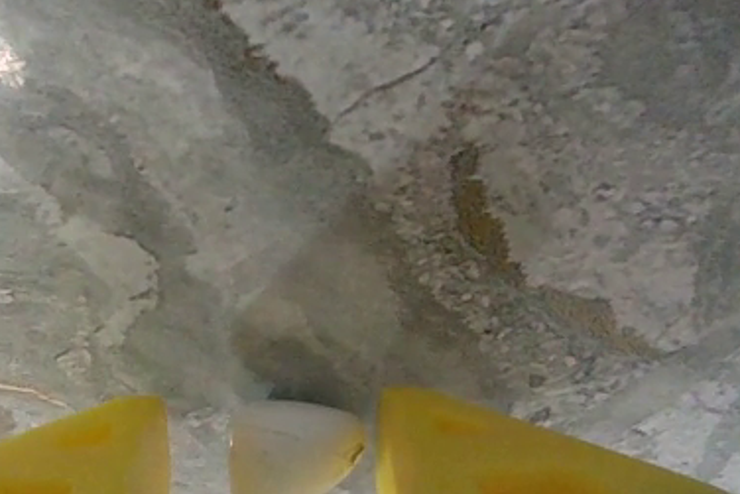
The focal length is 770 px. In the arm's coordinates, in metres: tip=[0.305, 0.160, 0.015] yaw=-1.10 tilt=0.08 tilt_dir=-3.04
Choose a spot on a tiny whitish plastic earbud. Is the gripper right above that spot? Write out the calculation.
Tiny whitish plastic earbud: pixel (294, 449)
Spot straight below the gripper: (273, 427)
Error right in the picture ~ 0.003 m
Error up in the picture ~ 0.003 m
Picture right, in the arm's axes = (cos(yaw), sin(yaw)) = (cos(-1.10), sin(-1.10)) = (0.454, -0.891)
Picture up, in the arm's axes = (-sin(yaw), cos(yaw)) = (0.891, 0.454)
Move = error right * picture right + error up * picture up = 0.003 * (0.454, -0.891) + 0.003 * (0.891, 0.454) = (0.004, -0.001) m
New position = tip + move = (0.305, 0.160) + (0.004, -0.001) = (0.309, 0.159) m
Distance to move = sqrt(0.004**2 + (-0.001)**2) = 0.004 m
Lined up (within 0.02 m)? 0.004 < 0.02, so yes
